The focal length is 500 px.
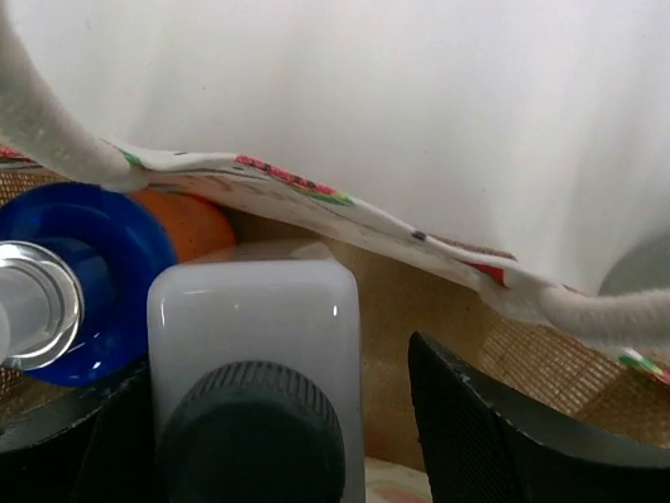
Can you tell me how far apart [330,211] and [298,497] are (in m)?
0.07

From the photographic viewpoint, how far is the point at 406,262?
0.847ft

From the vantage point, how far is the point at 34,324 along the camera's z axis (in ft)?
0.30

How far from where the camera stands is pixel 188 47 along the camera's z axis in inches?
9.87

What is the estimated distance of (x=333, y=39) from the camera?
0.26 metres

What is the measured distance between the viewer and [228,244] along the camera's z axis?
0.724 ft

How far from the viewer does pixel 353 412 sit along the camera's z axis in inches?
4.03

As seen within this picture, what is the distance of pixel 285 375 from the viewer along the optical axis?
9.3cm

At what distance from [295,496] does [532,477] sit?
1.51 inches

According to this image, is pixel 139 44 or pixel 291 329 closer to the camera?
pixel 291 329

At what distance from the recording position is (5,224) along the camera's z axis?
0.395ft

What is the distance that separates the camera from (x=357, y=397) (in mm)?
104

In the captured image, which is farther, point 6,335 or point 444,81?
point 444,81

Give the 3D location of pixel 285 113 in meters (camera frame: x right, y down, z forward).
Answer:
(-0.026, -0.071, 0.256)

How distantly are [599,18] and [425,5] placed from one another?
90 mm

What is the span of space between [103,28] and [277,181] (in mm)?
198

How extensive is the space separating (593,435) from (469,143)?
8.13 inches

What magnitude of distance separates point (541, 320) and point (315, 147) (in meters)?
0.17

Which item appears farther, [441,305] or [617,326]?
[441,305]

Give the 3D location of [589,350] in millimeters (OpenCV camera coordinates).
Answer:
(77, 30, 153)

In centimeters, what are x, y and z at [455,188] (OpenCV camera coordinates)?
(6.3, -3.3, 26.4)

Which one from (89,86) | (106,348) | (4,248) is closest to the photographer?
(4,248)

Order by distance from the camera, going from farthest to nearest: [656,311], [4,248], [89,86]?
[89,86] → [4,248] → [656,311]
